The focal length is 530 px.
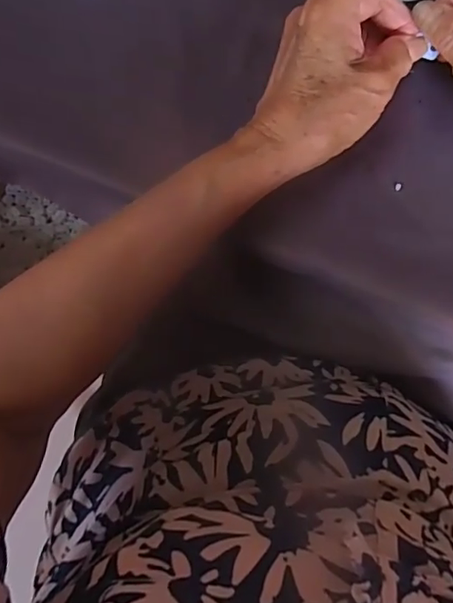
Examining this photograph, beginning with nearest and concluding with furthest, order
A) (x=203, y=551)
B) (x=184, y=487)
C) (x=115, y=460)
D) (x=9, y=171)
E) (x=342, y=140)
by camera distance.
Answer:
(x=203, y=551) < (x=342, y=140) < (x=184, y=487) < (x=115, y=460) < (x=9, y=171)

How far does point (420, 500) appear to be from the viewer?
0.301 metres

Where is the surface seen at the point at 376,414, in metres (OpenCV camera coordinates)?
(0.090, 0.065, 0.332)

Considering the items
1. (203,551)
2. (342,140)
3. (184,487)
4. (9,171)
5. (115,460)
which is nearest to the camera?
(203,551)

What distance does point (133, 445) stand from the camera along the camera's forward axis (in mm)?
362

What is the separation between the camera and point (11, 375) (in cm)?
27.7

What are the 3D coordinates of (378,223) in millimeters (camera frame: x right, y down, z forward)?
(93, -49, 317)

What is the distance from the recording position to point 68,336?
0.909ft

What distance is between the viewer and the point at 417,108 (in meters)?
0.316

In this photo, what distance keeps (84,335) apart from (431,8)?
259 mm

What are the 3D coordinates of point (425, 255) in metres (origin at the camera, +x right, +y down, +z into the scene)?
(0.121, -0.030, 0.318)

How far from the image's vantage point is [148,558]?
0.238 metres

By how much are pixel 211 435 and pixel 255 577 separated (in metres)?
0.113

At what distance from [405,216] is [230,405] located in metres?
0.161

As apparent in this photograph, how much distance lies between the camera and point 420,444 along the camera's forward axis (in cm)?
32.5

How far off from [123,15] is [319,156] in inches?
6.61

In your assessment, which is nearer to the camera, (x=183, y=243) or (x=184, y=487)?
(x=183, y=243)

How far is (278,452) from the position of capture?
314mm

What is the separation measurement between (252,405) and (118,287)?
121mm

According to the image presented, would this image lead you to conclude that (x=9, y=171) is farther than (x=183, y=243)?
Yes

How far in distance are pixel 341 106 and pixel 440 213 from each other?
107 mm

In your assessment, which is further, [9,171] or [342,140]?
[9,171]

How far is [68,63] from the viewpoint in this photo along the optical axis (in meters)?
0.325
